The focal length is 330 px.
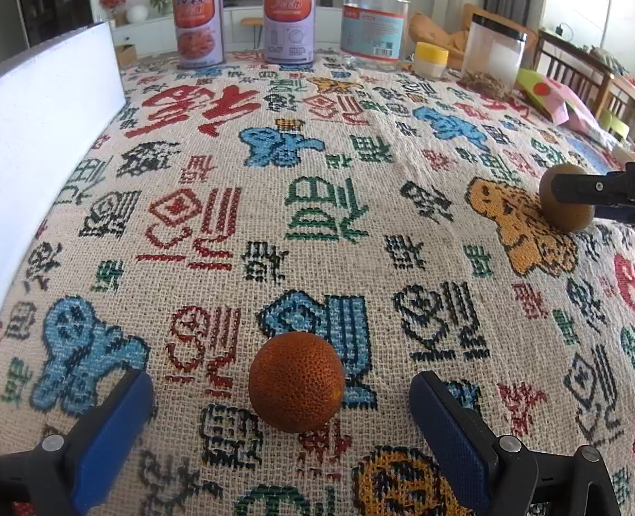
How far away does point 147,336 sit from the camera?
0.114 metres

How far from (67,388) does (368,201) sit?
0.567 feet

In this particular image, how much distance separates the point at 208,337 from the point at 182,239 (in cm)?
5.7

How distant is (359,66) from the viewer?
36.8 cm

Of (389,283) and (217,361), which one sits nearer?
(217,361)

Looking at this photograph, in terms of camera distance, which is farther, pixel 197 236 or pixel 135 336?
pixel 197 236

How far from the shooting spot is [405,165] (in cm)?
20.6

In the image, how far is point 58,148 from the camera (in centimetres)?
16.4

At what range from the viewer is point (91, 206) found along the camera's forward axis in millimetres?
163

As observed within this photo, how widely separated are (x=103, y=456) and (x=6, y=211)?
14.8 centimetres

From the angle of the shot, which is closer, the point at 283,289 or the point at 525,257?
the point at 283,289

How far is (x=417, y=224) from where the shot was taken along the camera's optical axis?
0.170 metres

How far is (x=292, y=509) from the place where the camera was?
8.0 cm

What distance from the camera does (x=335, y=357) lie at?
9.5 centimetres

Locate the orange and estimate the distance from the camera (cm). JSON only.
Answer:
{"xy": [297, 382], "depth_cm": 8.3}

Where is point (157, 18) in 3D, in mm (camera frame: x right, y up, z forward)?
(-1183, 1964, 1868)

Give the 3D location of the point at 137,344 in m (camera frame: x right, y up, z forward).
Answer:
(-0.070, -0.033, 0.111)

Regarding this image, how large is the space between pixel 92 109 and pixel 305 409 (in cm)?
27.5
